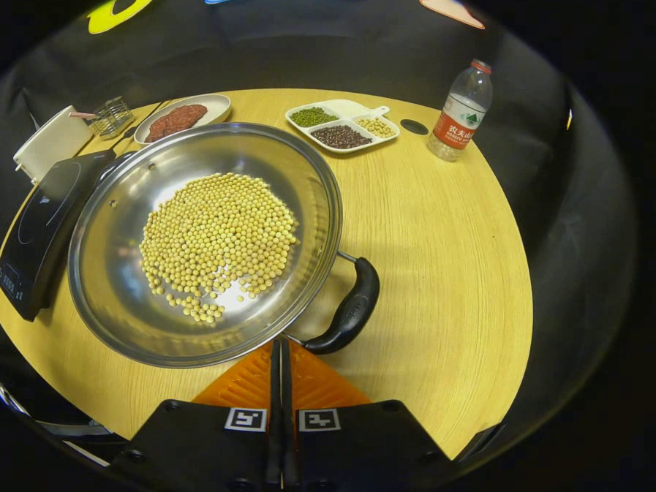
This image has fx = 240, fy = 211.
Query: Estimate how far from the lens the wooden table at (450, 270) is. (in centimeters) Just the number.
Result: 22.9
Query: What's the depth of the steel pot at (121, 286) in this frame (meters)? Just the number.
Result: 0.159
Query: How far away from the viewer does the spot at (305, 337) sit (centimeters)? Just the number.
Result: 18.5
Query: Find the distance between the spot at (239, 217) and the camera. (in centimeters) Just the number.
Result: 21.8
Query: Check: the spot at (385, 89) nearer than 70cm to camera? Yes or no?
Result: yes
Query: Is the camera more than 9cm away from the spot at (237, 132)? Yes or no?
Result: yes
